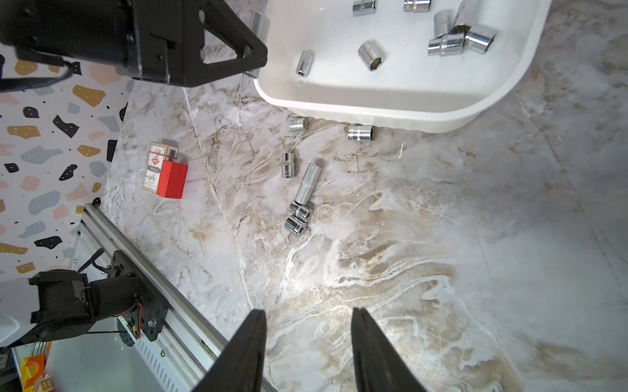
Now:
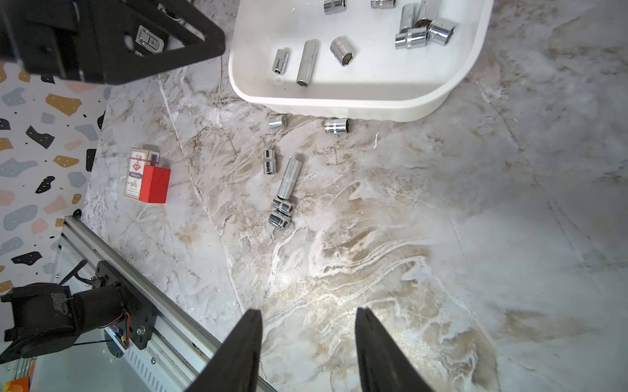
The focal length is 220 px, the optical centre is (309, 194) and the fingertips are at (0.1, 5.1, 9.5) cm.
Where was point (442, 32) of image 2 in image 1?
[481, 40]
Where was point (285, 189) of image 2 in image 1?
[302, 194]
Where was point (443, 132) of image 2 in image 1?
[476, 146]
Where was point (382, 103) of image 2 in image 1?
[413, 113]
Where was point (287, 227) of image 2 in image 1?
[302, 233]
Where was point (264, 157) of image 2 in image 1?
[283, 160]
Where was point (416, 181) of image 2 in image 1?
[443, 196]
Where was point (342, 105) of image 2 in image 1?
[368, 113]
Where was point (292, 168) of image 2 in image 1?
[311, 173]
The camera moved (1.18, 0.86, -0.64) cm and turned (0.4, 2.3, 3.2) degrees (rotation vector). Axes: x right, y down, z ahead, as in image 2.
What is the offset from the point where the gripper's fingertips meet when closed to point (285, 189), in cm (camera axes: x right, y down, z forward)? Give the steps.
Match in image 1: (302, 194)
Lens distortion: small
Without the rotation = (302, 194) rotated by (-0.4, -2.3, -3.2) degrees = (293, 196)
Disparity in x = 293 − 285 = 8 px, too small to triangulate
Estimated depth ≈ 27.6 cm
Right of the camera = (x − centre x) × depth / focal length = (285 − 309) × 27.6 / 220 = -3.0 cm
Down from the camera = (y − centre y) × depth / focal length = (189 − 194) × 27.6 / 220 = -0.6 cm
Offset = (right, down, depth) − fingertips = (-3.0, -0.6, 27.6) − (0.1, 5.1, 9.5) = (-3.1, -5.7, 18.1) cm
Between the fingers? no
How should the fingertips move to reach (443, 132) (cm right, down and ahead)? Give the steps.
Match in image 1: (476, 146)
Lens distortion: small
Without the rotation = (476, 146) rotated by (-0.4, -2.3, -3.2) degrees = (459, 140)
Disparity in x = 459 − 443 = 16 px
Pixels from centre = 459 − 309 = 150 px
Depth = (focal length × move right − pixels from centre × move ahead) / disparity = (220 × 1.18 − 150 × (-0.64)) / 16 = (259.6 − (-96)) / 16 = 355.6 / 16 = 22.2 cm
Right of the camera ≈ 13.6 cm
Down from the camera ≈ -5.9 cm
Offset = (right, down, depth) − fingertips = (13.6, -5.9, 22.2) − (0.1, 5.1, 9.5) = (13.5, -11.0, 12.7) cm
Between the fingers? no
